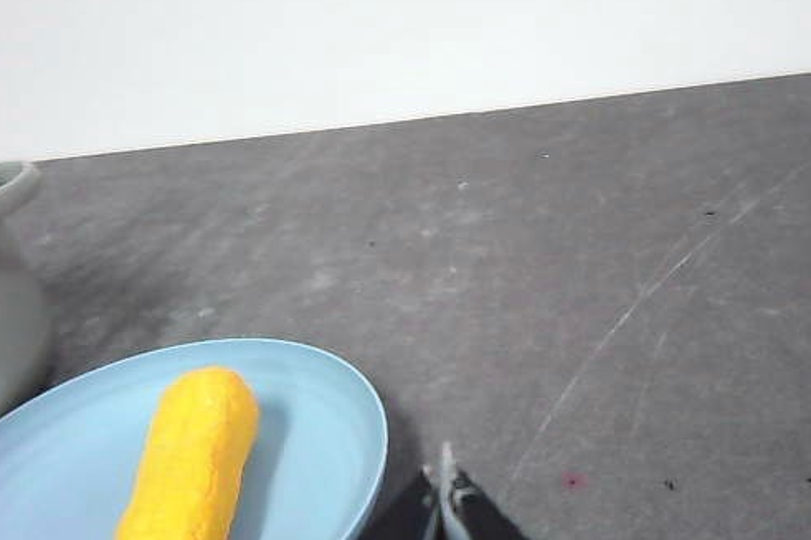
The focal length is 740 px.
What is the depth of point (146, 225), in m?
0.607
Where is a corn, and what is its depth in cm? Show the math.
Location: (170, 539)
Endpoints: (134, 486), (231, 517)
Apparent size = √((231 − 134)² + (517 − 486)²) = 102 px
Real size ≈ 3.8 cm
Depth = focal length × real size ÷ apparent size = 740 × 3.8 ÷ 102 = 27.6 cm
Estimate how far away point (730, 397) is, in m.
0.324
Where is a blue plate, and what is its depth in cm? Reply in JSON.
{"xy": [9, 527], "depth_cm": 31.5}
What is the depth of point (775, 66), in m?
0.680
